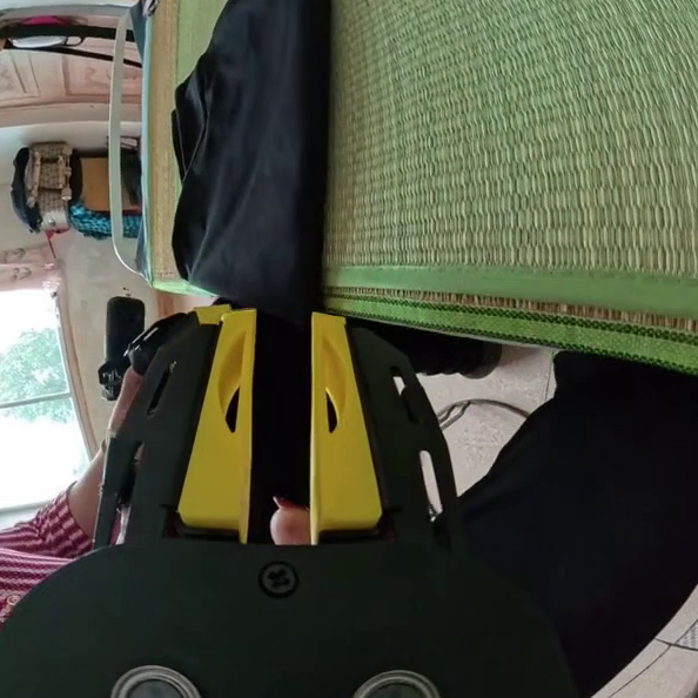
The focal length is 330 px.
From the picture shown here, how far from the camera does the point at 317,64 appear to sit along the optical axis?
0.201m

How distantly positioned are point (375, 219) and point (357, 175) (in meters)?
0.036

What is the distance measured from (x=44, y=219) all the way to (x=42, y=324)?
50.63 inches

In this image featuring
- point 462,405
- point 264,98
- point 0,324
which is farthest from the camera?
point 0,324

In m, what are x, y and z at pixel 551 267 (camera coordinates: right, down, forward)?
(0.090, -0.033, 0.128)

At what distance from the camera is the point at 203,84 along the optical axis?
1.030 feet

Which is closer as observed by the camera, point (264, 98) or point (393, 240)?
point (393, 240)

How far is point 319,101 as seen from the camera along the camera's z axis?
21.2 centimetres

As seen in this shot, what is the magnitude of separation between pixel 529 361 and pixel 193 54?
3.008 feet

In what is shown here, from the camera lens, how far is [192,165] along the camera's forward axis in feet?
1.171

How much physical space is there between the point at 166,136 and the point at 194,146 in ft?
1.015

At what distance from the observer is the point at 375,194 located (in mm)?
196

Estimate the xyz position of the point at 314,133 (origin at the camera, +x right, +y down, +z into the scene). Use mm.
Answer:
(-20, -164, 217)

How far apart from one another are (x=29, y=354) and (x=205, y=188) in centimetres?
330.8

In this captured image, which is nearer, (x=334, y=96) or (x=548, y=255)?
(x=548, y=255)

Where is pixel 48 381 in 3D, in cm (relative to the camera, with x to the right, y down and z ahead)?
(-287.3, 38.2, 229.1)

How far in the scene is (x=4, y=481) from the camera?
2076 mm

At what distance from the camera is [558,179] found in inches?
4.62

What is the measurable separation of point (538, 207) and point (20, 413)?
395.3cm

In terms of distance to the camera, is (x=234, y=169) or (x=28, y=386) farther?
(x=28, y=386)

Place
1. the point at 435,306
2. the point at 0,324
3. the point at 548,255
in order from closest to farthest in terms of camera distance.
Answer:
the point at 548,255 → the point at 435,306 → the point at 0,324

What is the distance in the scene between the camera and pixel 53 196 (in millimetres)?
1368

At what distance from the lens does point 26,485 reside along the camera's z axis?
7.419 feet
